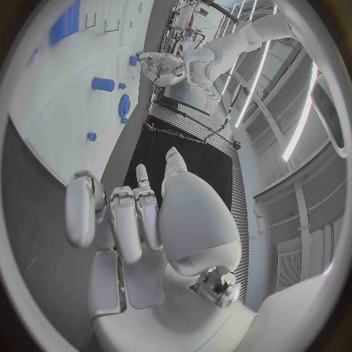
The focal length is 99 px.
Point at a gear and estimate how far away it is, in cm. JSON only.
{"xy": [122, 106], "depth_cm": 24.3}
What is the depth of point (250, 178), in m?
1.816
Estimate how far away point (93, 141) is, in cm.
14.1
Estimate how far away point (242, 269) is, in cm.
104.8
